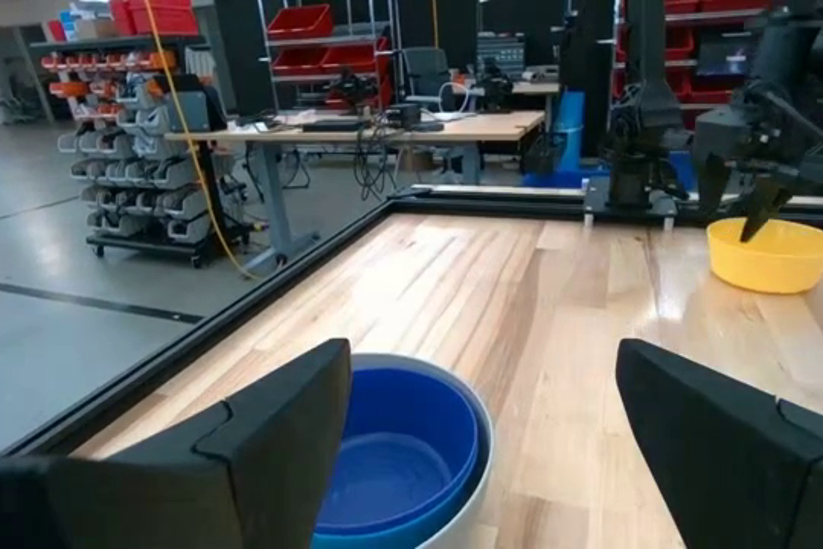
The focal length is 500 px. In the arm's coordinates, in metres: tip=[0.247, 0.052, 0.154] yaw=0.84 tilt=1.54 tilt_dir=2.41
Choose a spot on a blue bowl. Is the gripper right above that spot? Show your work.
Blue bowl: at (386, 449)
Going straight down, the gripper lands: below the picture
Error right in the picture ≈ -0.050 m
Error up in the picture ≈ 0.153 m
Picture right, in the arm's axes = (cos(yaw), sin(yaw)) = (cos(0.84), sin(0.84)) = (0.667, 0.745)
Picture up, in the arm's axes = (-sin(yaw), cos(yaw)) = (-0.745, 0.667)
Move = error right * picture right + error up * picture up = -0.050 * (0.667, 0.745) + 0.153 * (-0.745, 0.667) = (-0.147, 0.065) m
New position = tip + move = (0.247, 0.052) + (-0.147, 0.065) = (0.100, 0.117) m
Distance to move = sqrt((-0.147)^2 + 0.065^2) = 0.161 m
Lined up (within 0.02 m)? 0.161 >= 0.02, so no
